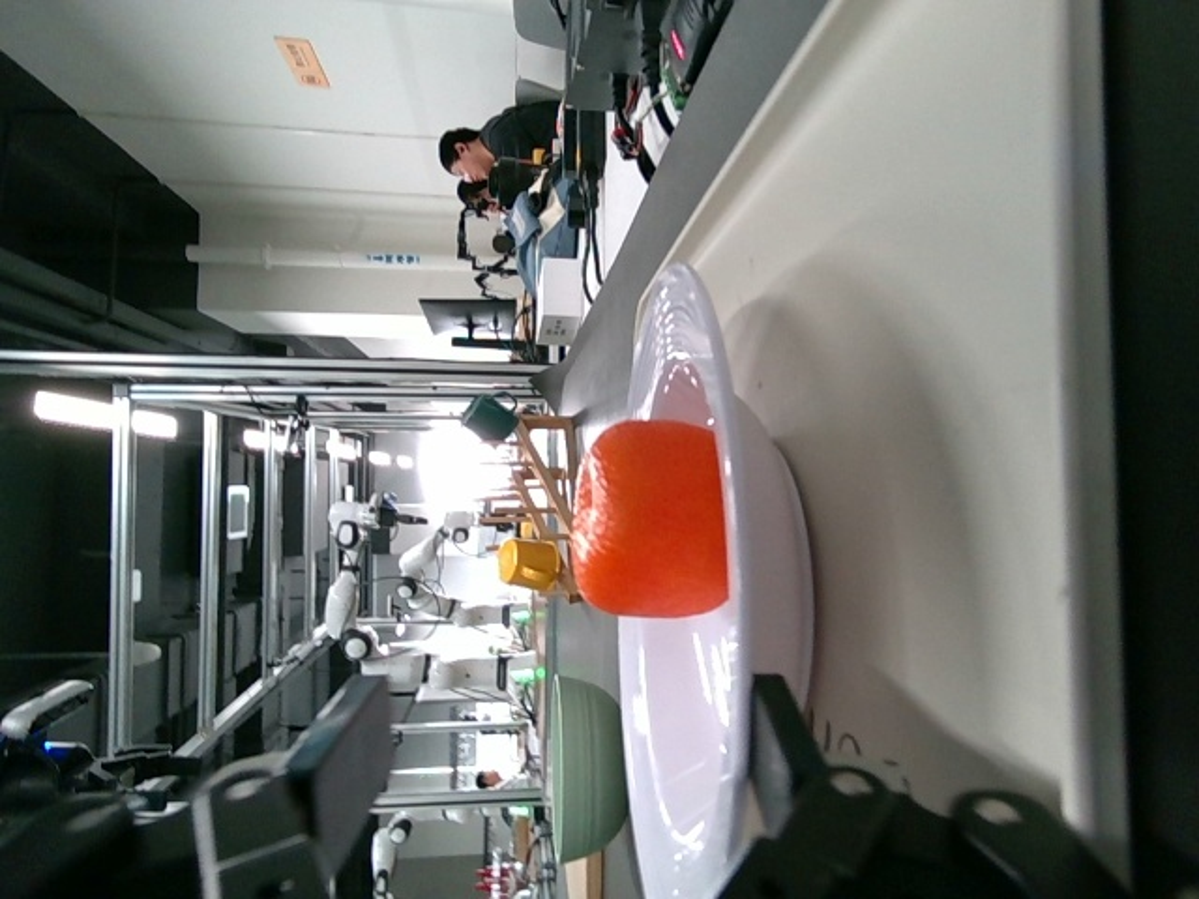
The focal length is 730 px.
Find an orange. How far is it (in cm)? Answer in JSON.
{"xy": [647, 534], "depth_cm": 19.0}
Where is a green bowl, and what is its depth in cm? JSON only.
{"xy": [585, 725], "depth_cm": 52.2}
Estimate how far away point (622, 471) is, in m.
0.198
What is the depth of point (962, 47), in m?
0.132
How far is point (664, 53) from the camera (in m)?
0.425
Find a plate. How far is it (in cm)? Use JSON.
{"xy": [684, 665], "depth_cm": 27.3}
